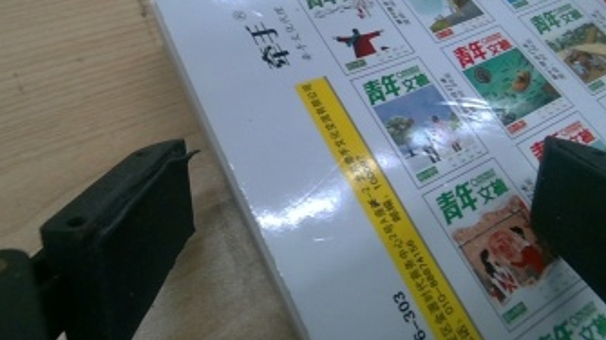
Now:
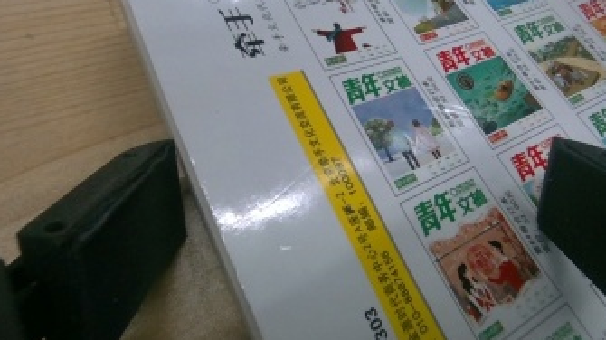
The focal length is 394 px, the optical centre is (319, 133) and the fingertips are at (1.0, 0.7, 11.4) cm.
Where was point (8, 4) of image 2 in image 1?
[60, 32]
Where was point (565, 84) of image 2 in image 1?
[584, 71]
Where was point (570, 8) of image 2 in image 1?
out of view
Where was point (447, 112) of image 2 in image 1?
[465, 106]
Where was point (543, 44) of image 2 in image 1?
[561, 33]
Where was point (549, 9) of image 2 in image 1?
out of view
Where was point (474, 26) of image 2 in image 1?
[490, 20]
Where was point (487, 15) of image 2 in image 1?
[503, 8]
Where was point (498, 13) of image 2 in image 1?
[513, 6]
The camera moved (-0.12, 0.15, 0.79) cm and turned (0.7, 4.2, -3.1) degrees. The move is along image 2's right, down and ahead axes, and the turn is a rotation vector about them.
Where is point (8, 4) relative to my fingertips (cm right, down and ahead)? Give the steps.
In image 1: (60, 32)
Lens distortion: small
Without the rotation = (60, 32) rotated by (-0.7, -4.2, 3.1) degrees = (24, 17)
Shift in x = 24 - 8 = 16 px
Pixels from centre = 24 - 319 = -295 px
Depth = (focal length · move right - pixels from centre · move ahead) / shift = (394 · (-0.12) - (-295) · 0.79) / 16 = (-47.28 - (-233.05)) / 16 = 185.77 / 16 = 11.6 cm
Right of the camera ≈ -9.3 cm
Down from the camera ≈ -3.9 cm
From the fingertips = (right, down, depth) - fingertips = (-9.3, -3.9, 11.6) - (1.0, 0.7, 11.4) = (-10.3, -4.6, 0.2) cm
If I closed now, would that point be between the fingertips? no
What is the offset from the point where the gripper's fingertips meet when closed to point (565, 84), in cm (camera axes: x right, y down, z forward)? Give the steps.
In image 1: (584, 71)
Lens distortion: small
Without the rotation = (584, 71) rotated by (-0.7, -4.2, 3.1) degrees = (546, 92)
Shift in x = 546 - 565 = -19 px
Pixels from centre = 546 - 319 = 227 px
Depth = (focal length · move right - pixels from centre · move ahead) / shift = (394 · (-0.12) - 227 · 0.79) / (-19) = (-47.28 - 179.33) / (-19) = -226.61 / (-19) = 11.9 cm
Right of the camera = (x - centre x) · depth / focal length = (565 - 319) · 11.9 / 394 = 7.4 cm
Down from the camera = (y - centre y) · depth / focal length = (84 - 133) · 11.9 / 394 = -1.5 cm
From the fingertips = (right, down, depth) - fingertips = (7.4, -1.5, 11.9) - (1.0, 0.7, 11.4) = (6.4, -2.2, 0.5) cm
If I closed now, would that point be between the fingertips? no
